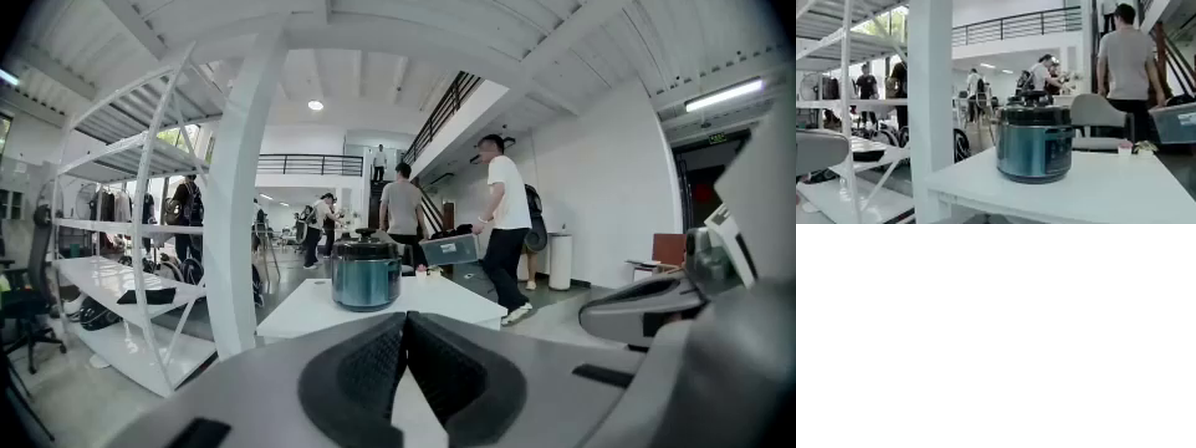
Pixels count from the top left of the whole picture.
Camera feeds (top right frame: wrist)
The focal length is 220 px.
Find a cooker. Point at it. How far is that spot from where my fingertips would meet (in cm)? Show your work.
Where the fingertips would meet: pixel (977, 212), depth ≈ 10.7 cm
Cooker: pixel (1031, 141), depth ≈ 61.3 cm
Ahead = object depth - fingertip depth = 61.3 - 10.7 = 50.6 cm
Right of the fingertips ≈ 12.0 cm
Down from the fingertips ≈ 3.8 cm
Straight-line distance = √(ahead² + right² + down²) = √(50.6² + 12.0² + 3.8²) = 52.1 cm
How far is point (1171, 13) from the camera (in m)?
3.421
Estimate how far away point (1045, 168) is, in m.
0.608
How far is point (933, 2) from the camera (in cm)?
137.4
